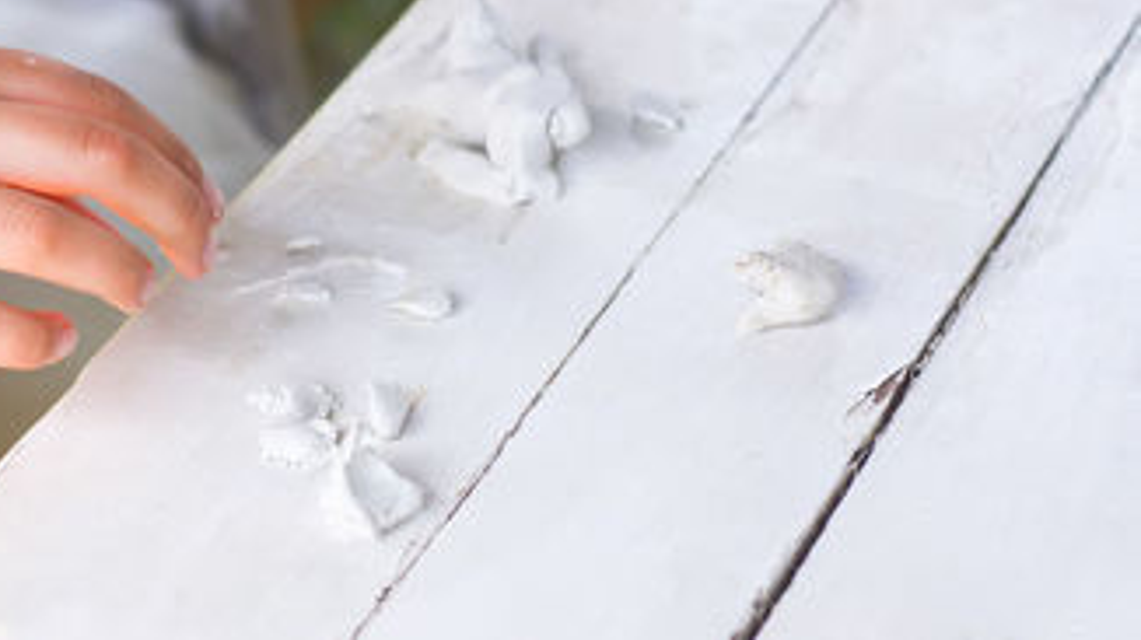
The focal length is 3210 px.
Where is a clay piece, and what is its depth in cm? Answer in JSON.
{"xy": [498, 113], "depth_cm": 58.3}
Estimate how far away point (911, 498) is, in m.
0.51
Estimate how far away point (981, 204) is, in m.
0.56
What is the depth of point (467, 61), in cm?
60.5
